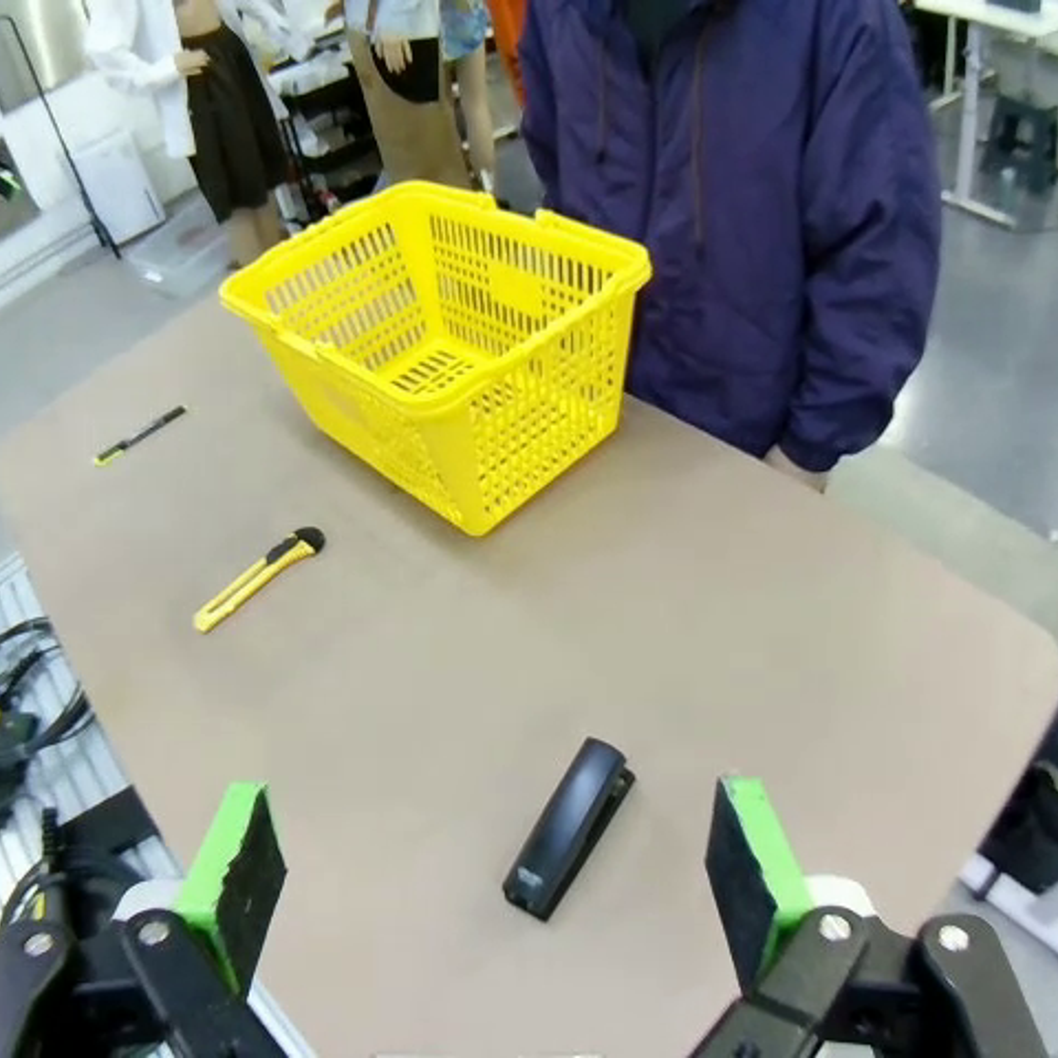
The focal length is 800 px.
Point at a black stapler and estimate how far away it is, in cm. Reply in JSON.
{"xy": [598, 781], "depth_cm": 48.0}
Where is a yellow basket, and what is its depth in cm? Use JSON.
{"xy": [446, 329], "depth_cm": 90.0}
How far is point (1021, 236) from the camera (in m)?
2.48
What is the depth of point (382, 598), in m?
0.68
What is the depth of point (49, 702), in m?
0.86
